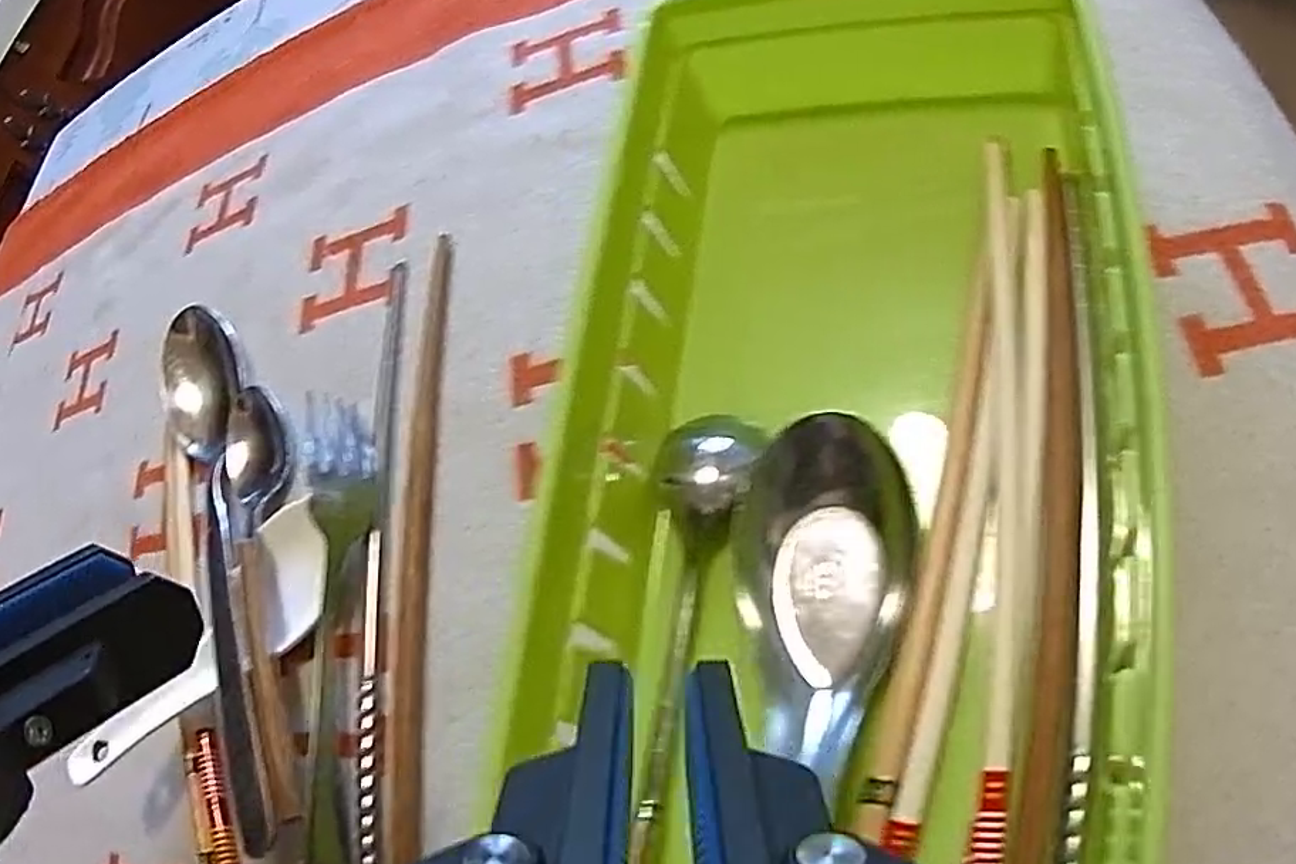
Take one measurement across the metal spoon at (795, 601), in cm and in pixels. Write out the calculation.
Real span ≈ 3.5 cm
Opposite edges: (738, 593), (901, 618)
Apparent span = √((901 − 738)² + (618 − 593)²) = 165 px
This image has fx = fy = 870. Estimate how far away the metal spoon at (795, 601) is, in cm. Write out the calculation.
Distance from the camera = focal length × real span ÷ apparent span = 870 × 3.5 ÷ 165 = 18.5 cm
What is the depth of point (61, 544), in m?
0.31
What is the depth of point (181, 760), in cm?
24.1
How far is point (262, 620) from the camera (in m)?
0.23
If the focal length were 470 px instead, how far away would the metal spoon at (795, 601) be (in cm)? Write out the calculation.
Distance from the camera = focal length × real span ÷ apparent span = 470 × 3.5 ÷ 165 = 10.0 cm
